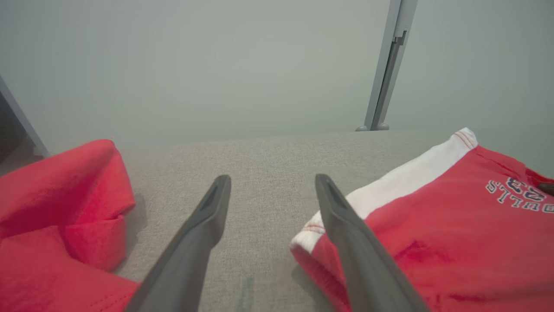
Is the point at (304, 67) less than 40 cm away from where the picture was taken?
no
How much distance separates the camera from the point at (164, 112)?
59.2 cm
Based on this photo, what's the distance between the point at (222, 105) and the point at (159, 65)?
17.7 cm
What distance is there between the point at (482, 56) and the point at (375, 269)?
86.1 cm
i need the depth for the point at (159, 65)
52.4 cm
